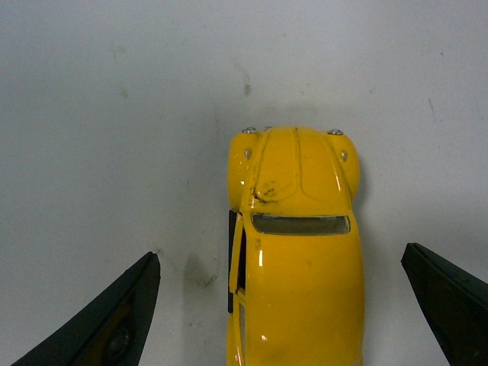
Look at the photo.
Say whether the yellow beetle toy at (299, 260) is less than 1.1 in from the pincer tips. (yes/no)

yes

